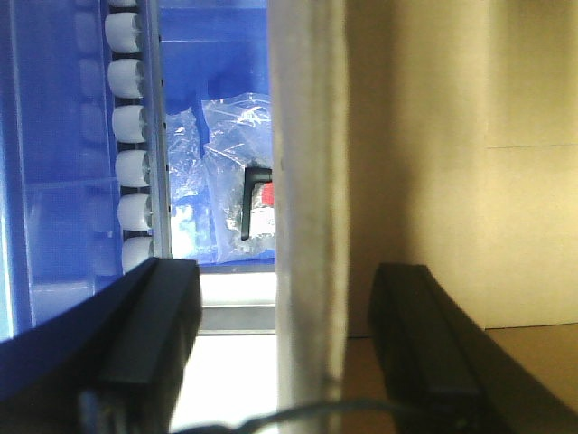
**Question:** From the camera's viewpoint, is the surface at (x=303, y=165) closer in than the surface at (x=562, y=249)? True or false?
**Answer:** True

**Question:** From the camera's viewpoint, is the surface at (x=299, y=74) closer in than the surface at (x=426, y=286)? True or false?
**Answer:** True

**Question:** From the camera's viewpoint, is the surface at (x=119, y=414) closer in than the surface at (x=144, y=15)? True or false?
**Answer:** True

